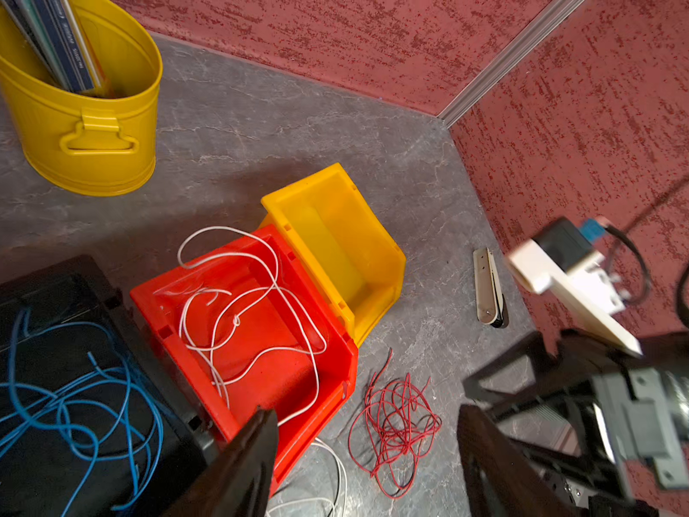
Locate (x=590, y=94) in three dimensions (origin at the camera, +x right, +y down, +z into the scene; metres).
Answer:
(0.498, -0.310, 0.544)

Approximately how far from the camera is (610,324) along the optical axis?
0.586ft

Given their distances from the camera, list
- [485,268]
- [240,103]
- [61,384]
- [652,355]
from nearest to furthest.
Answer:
[652,355]
[61,384]
[240,103]
[485,268]

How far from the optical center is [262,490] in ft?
0.280

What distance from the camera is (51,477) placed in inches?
8.20

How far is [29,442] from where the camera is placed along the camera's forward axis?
20.9cm

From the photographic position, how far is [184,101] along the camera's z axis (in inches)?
14.44

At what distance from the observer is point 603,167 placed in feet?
1.776

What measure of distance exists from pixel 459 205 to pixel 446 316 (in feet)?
0.884

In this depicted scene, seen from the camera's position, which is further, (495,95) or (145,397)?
(495,95)

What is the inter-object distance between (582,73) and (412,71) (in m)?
0.345

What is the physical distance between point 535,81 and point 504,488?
802mm

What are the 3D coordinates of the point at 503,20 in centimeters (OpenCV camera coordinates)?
(32.3, -45.1, 56.0)

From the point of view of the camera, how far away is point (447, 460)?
0.382 metres

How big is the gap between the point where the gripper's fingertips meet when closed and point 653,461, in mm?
170

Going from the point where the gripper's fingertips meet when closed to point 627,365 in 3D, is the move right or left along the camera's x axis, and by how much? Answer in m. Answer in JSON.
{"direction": "right", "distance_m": 0.155}

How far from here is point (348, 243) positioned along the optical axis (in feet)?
1.313

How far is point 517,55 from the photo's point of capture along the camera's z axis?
0.623 metres

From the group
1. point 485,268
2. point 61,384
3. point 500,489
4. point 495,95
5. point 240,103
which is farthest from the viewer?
point 495,95

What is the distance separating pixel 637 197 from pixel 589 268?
0.525m

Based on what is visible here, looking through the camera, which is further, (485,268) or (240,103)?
(485,268)

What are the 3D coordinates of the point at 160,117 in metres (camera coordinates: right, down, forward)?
(-0.205, -0.149, 0.344)

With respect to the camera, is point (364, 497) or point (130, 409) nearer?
point (130, 409)

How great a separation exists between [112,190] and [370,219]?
25.5 cm

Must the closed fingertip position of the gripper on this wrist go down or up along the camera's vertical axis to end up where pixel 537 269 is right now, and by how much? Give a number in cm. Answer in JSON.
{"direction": "up", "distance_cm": 4.3}

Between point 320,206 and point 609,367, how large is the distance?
0.332 m

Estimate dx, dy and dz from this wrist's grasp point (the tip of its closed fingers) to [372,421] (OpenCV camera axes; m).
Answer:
(0.027, 0.129, 0.246)
